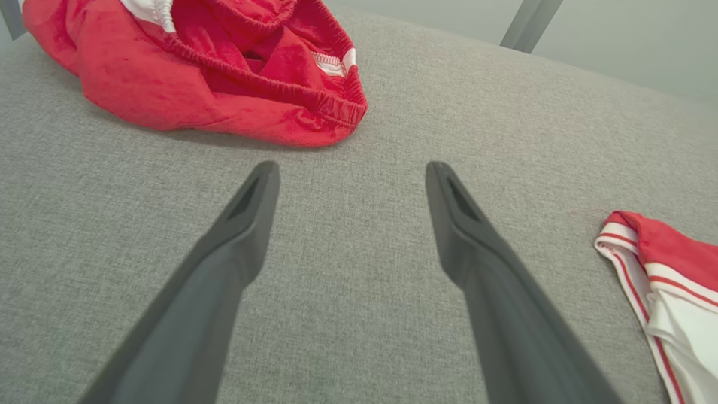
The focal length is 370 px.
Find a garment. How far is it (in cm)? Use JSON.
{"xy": [192, 54], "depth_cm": 22.7}
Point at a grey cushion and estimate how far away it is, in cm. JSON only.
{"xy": [37, 205], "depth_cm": 18.9}
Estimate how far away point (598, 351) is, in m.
0.19
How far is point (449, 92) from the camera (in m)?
0.33
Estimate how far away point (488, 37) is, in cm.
76.6
